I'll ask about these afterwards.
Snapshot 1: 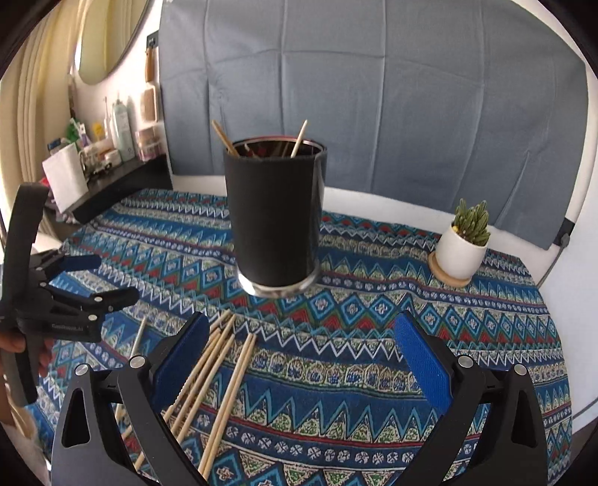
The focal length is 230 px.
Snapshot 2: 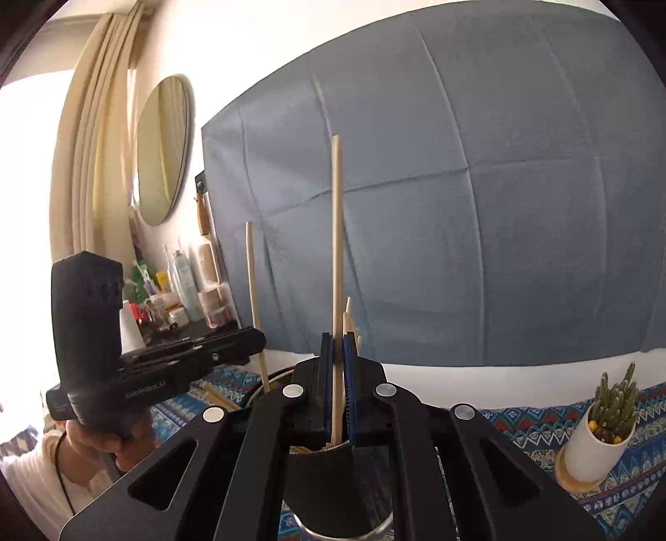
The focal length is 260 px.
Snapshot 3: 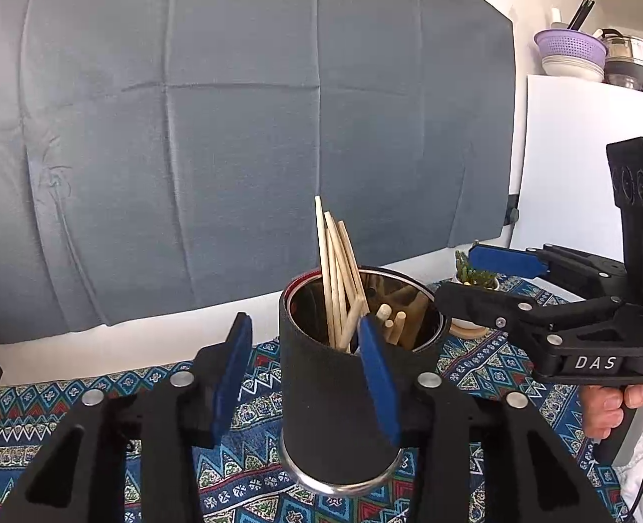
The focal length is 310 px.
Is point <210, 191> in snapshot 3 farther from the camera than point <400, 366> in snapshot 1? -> yep
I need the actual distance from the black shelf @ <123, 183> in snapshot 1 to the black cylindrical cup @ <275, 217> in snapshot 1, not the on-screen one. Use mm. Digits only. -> 525
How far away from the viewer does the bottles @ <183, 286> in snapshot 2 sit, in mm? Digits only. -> 689
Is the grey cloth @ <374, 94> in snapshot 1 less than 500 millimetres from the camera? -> yep
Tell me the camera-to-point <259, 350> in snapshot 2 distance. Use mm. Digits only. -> 177
